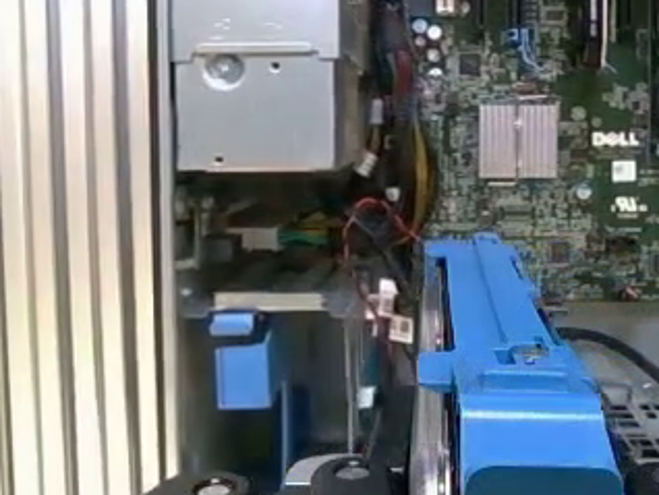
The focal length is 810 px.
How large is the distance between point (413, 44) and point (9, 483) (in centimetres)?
36.7

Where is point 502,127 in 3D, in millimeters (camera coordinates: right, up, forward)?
(97, 67, 443)

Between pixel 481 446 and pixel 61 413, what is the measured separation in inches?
18.73

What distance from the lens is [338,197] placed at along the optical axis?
17.41 inches

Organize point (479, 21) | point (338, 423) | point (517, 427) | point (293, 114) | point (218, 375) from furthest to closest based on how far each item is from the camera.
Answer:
point (479, 21)
point (338, 423)
point (218, 375)
point (293, 114)
point (517, 427)

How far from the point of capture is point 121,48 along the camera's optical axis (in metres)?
0.491

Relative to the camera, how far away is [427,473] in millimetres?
109

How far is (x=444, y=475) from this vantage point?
0.107m

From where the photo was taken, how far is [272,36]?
0.314 metres

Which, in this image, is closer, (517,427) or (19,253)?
(517,427)

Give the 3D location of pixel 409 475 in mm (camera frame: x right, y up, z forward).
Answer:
(11, -30, 111)

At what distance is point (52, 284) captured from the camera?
517mm

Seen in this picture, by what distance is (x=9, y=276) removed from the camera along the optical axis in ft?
1.705

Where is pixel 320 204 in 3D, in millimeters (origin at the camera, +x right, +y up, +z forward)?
(-4, 23, 422)

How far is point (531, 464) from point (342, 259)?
0.990 feet

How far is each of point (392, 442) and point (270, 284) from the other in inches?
9.14

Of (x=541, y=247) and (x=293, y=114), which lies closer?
(x=293, y=114)

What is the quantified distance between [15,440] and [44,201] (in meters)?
0.149

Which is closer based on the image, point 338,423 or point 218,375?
point 218,375

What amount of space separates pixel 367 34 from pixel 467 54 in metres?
0.063

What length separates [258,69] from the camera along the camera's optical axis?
0.317 metres

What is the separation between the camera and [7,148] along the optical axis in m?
0.507

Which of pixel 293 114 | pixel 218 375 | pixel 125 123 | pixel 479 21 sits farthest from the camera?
pixel 125 123
